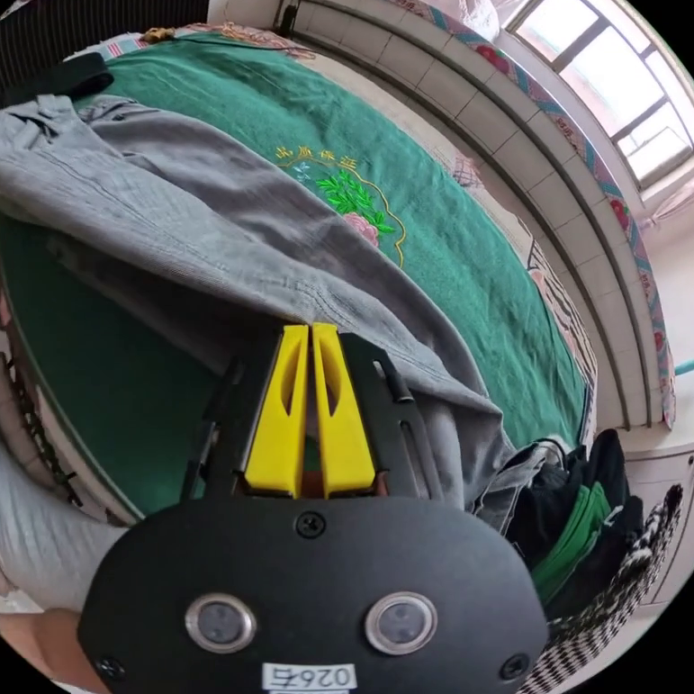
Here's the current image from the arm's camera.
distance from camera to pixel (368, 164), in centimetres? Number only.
56.4
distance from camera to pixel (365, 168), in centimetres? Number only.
55.9
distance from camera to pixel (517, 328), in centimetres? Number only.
68.3
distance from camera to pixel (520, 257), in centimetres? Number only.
82.1
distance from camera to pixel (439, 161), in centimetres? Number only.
74.9
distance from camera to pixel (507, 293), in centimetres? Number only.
68.2
